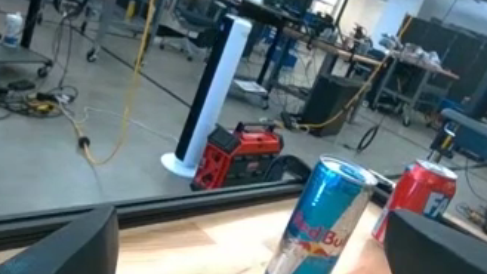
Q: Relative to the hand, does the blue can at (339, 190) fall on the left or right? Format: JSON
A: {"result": "right"}
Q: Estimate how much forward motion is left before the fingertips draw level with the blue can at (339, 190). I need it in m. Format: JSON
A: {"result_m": 0.25}
